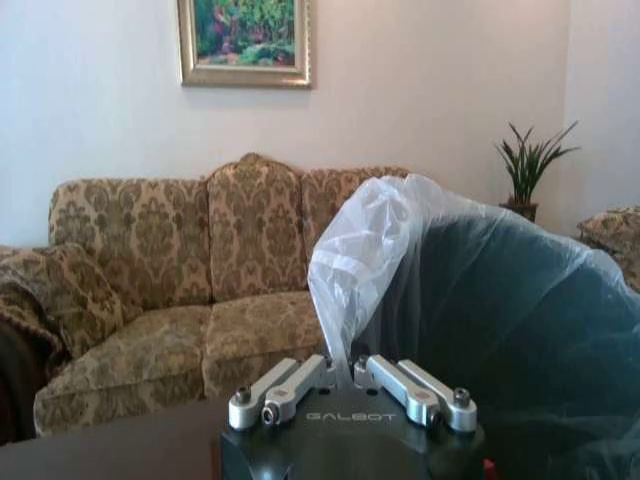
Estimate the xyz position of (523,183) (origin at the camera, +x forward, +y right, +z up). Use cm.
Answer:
(237.0, 147.8, 31.6)

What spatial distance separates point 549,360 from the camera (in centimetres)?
23.1

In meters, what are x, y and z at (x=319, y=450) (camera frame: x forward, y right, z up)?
(0.119, -0.001, -0.058)

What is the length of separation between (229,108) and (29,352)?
1366mm

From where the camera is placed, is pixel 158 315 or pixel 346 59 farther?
pixel 346 59

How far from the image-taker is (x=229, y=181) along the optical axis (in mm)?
1823

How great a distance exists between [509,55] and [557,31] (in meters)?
0.51

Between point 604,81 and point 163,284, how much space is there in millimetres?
3267

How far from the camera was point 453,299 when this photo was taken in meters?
0.24

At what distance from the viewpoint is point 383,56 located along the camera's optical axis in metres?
2.26

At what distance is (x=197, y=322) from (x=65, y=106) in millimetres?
1235

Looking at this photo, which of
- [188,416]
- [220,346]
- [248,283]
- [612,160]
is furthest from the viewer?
[612,160]

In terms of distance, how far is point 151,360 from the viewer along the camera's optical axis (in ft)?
3.85

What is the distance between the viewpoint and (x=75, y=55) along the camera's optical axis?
5.875 feet

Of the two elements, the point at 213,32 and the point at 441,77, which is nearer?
the point at 213,32

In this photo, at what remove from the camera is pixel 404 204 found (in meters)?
0.21

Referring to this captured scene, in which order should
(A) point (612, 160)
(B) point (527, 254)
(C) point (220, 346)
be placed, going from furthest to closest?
(A) point (612, 160)
(C) point (220, 346)
(B) point (527, 254)

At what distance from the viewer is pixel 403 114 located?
234.1cm

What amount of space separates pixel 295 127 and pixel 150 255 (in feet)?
3.47

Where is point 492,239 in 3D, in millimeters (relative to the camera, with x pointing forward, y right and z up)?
(237, 125, 1)

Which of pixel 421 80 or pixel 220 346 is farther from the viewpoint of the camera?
pixel 421 80

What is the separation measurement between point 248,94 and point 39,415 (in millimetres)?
1573

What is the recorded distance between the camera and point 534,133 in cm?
267.0
